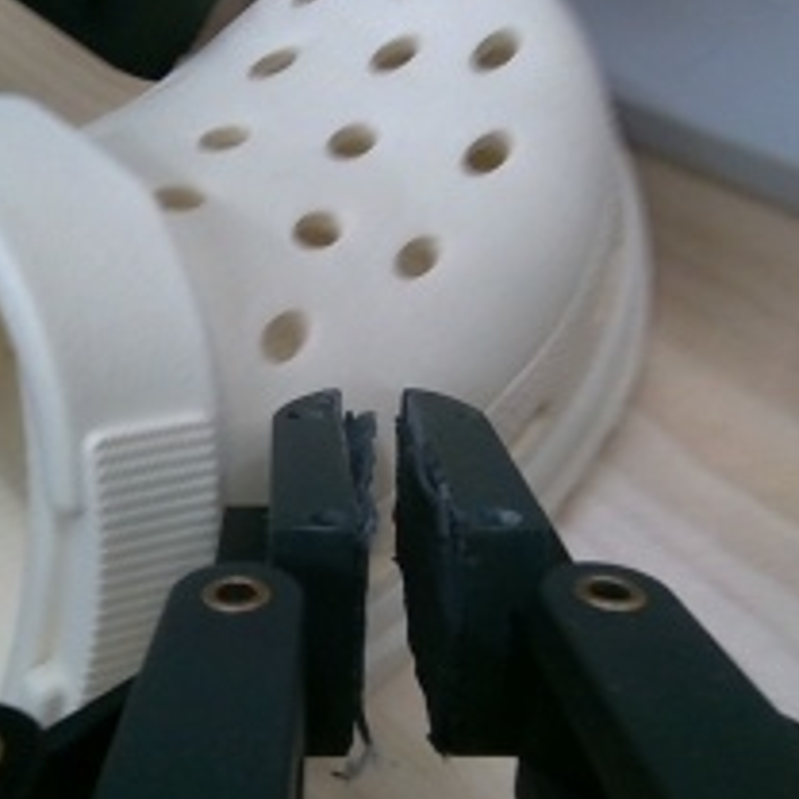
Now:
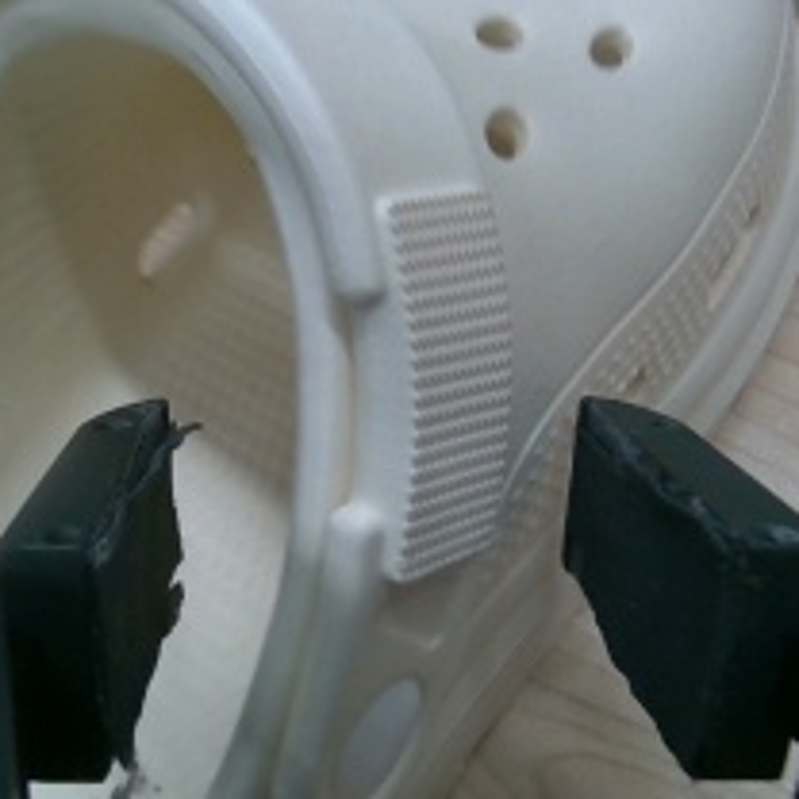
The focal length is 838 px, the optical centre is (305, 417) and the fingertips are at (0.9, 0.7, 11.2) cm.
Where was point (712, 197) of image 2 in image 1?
[484, 405]
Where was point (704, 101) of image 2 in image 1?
[499, 313]
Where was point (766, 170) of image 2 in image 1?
[556, 376]
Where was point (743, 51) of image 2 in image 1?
[544, 272]
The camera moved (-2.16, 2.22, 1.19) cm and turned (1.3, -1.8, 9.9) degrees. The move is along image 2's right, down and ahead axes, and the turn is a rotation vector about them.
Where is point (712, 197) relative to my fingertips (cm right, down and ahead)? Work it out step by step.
In image 1: (484, 405)
Lens distortion: small
Corrected for the turn = (484, 405) rotated by (-1.3, 1.8, -9.9) degrees = (508, 391)
Parallax in x = 508 − 712 = -204 px
Pixels from centre = 508 − 305 = 203 px
Depth = (focal length × move right − pixels from centre × move ahead) ÷ parallax = (838 × (-2.16) − 203 × 1.19) ÷ (-204) = (-1810.08 − 241.57) ÷ (-204) = -2051.65 ÷ (-204) = 10.1 cm
Right of the camera = (x − centre x) × depth ÷ focal length = (712 − 305) × 10.1 ÷ 838 = 4.9 cm
Down from the camera = (y − centre y) × depth ÷ focal length = (197 − 417) × 10.1 ÷ 838 = -2.7 cm
Offset = (right, down, depth) − fingertips = (4.9, -2.7, 10.1) − (0.9, 0.7, 11.2) = (4.0, -3.4, -1.1) cm
Is that point where the fingertips would close? no
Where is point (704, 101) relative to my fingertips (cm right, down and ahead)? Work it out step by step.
In image 1: (499, 313)
Lens distortion: small
Corrected for the turn = (499, 313) rotated by (-1.3, 1.8, -9.9) degrees = (507, 297)
Parallax in x = 507 − 704 = -197 px
Pixels from centre = 507 − 305 = 202 px
Depth = (focal length × move right − pixels from centre × move ahead) ÷ parallax = (838 × (-2.16) − 202 × 1.19) ÷ (-197) = (-1810.08 − 240.38) ÷ (-197) = -2050.46 ÷ (-197) = 10.4 cm
Right of the camera = (x − centre x) × depth ÷ focal length = (704 − 305) × 10.4 ÷ 838 = 5.0 cm
Down from the camera = (y − centre y) × depth ÷ focal length = (101 − 417) × 10.4 ÷ 838 = -3.9 cm
Offset = (right, down, depth) − fingertips = (5.0, -3.9, 10.4) − (0.9, 0.7, 11.2) = (4.1, -4.6, -0.8) cm
Is that point where the fingertips would close? no
